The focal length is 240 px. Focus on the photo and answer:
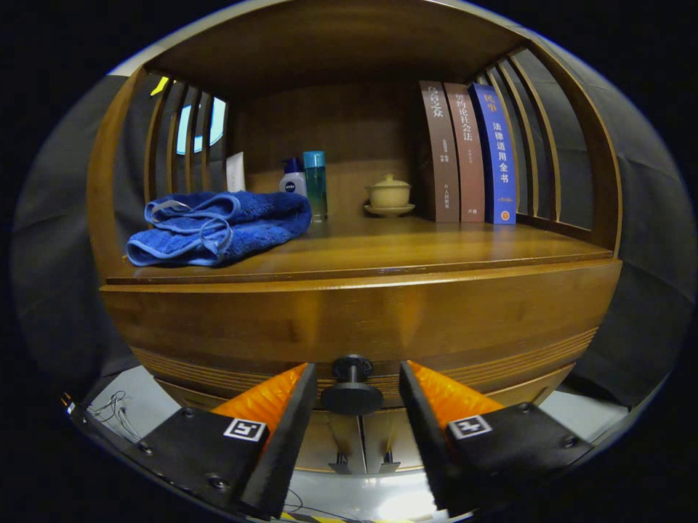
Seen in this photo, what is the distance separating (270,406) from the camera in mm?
85

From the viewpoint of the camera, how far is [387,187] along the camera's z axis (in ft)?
1.18

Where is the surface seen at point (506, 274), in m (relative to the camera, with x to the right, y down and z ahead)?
(0.095, 0.008, 0.121)

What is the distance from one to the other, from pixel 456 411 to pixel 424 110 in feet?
1.25

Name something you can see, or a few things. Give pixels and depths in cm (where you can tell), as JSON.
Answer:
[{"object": "drawer knob", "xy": [352, 389]}, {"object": "blue towel", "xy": [217, 226], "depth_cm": 18.2}, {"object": "worktop", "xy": [395, 250], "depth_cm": 17.4}, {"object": "lidded cup", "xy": [389, 195], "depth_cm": 36.4}]

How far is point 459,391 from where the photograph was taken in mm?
88

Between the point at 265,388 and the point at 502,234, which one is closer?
the point at 265,388

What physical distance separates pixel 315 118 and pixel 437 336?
505mm

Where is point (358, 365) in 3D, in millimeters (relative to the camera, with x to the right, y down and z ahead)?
(5, 68, 125)

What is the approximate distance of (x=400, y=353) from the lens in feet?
0.42

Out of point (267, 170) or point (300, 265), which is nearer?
point (300, 265)

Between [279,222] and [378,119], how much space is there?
1.162 feet

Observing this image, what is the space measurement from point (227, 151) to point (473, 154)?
475 millimetres

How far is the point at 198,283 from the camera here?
14.5 centimetres

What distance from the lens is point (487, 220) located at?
11.85 inches

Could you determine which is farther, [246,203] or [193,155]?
[193,155]

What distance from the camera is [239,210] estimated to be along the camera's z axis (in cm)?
19.1

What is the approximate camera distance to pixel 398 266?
13.7 centimetres
